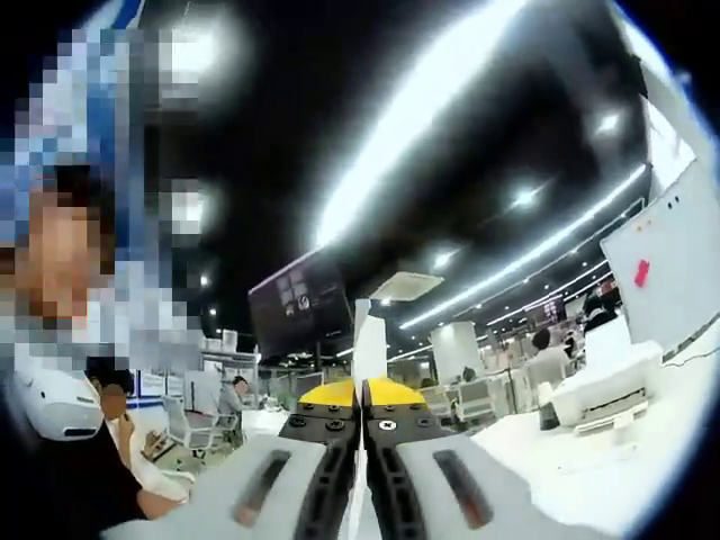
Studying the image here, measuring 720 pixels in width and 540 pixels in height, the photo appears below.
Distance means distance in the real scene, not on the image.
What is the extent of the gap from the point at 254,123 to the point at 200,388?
4341 mm

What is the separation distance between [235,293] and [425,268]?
125.99 inches

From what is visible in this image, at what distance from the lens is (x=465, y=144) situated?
1.926 m

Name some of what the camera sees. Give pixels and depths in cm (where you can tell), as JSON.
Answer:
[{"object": "hanging dark screen", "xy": [302, 304], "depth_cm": 92.4}, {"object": "whiteboard", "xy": [669, 259]}, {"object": "printer", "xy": [602, 388]}]

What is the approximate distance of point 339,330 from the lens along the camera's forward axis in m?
0.816

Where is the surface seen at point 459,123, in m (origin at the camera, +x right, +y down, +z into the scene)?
(0.913, -1.393, 1.733)

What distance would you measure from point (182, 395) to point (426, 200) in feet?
16.146

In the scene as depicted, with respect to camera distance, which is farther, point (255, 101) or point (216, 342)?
point (216, 342)

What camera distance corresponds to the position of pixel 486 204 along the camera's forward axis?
2.618 m

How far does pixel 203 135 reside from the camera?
151.9cm

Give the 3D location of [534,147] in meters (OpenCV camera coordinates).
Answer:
(1.968, -1.420, 1.851)

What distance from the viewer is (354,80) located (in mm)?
1357

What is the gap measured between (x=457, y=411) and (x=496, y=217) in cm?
273.3

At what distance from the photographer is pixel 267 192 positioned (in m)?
2.216

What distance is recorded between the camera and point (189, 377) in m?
3.276

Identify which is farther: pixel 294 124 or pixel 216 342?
pixel 216 342

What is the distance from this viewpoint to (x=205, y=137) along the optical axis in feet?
5.078

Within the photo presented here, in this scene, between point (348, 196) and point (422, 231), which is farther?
point (422, 231)
